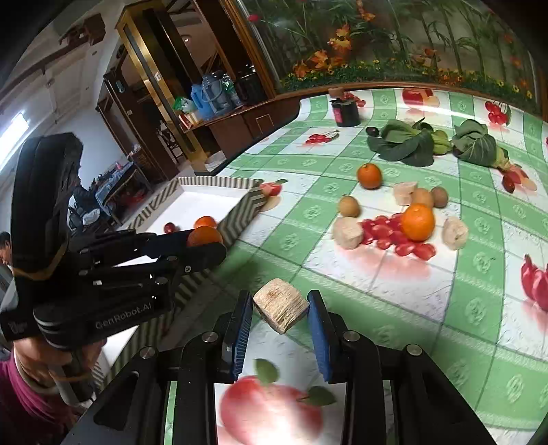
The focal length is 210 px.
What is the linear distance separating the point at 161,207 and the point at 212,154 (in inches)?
75.43

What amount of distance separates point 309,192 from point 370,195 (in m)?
0.082

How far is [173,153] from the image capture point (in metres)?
3.757

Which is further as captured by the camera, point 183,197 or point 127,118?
point 127,118

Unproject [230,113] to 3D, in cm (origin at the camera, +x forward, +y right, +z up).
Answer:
(132.7, -33.4, 96.2)

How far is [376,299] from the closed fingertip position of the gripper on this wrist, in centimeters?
8.2

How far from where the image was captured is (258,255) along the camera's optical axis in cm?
22.9

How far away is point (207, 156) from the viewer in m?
2.007

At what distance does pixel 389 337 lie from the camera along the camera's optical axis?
0.413ft

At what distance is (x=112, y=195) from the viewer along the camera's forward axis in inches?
109.77

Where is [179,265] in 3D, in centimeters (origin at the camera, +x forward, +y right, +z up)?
(13.1, -6.5, -1.4)

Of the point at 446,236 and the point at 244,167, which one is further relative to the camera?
the point at 244,167

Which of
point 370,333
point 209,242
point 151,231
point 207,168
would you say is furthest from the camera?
point 207,168

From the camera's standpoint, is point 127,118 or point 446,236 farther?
point 127,118

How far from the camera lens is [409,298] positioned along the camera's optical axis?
13.8cm

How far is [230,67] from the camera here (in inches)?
44.37

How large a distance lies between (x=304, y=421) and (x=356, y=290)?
0.112 metres

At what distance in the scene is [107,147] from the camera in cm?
322.1

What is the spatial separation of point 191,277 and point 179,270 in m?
0.088

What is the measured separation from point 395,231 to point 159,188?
3975 millimetres

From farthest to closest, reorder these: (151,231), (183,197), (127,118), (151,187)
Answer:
1. (151,187)
2. (127,118)
3. (183,197)
4. (151,231)

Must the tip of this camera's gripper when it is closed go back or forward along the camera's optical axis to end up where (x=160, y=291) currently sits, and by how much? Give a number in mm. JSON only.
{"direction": "back", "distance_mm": 32}

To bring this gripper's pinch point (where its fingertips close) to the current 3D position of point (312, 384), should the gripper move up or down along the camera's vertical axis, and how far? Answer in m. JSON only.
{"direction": "down", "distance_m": 0.063}

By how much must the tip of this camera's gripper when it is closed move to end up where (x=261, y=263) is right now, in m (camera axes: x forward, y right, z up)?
(0.091, -0.016, 0.015)

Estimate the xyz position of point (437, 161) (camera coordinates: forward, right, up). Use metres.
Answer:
(0.226, 0.239, 0.121)

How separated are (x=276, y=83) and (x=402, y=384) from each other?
1601 mm

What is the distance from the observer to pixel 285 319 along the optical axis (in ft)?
0.364
